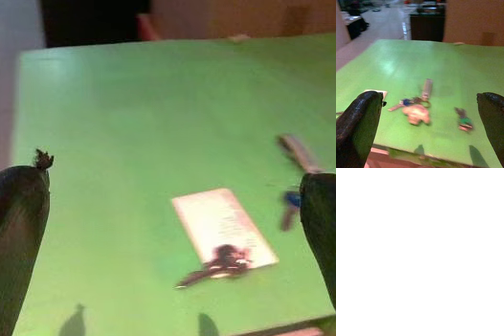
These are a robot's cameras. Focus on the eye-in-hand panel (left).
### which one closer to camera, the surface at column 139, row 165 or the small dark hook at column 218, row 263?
The small dark hook at column 218, row 263.

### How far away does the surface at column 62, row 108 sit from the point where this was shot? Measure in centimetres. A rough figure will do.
45 centimetres.

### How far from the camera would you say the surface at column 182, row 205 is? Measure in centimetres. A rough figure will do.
33 centimetres.

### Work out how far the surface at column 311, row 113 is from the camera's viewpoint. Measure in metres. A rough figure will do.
0.47 metres.

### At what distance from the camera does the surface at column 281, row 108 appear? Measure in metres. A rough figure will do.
0.47 metres.

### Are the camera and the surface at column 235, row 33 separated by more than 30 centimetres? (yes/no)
Yes.

